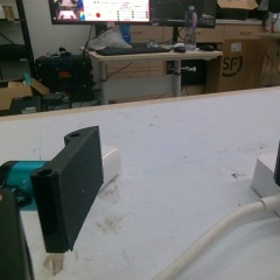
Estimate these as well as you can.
Given the spot at pixel (141, 54) and the spot at pixel (57, 98), the farther one from the lens is the spot at pixel (57, 98).
Of the pair the spot at pixel (13, 180) and the spot at pixel (20, 63), the one farther out is the spot at pixel (20, 63).
From where the picture was taken, the spot at pixel (207, 251) is about 0.16 metres away.
From the viewpoint of this photo, the spot at pixel (28, 83) is 2.35 metres away.
From the viewpoint of this photo, the spot at pixel (230, 32) is 2.43 metres away.
The spot at pixel (20, 63) lies at a distance from the spot at pixel (207, 251) of about 3.34 metres.
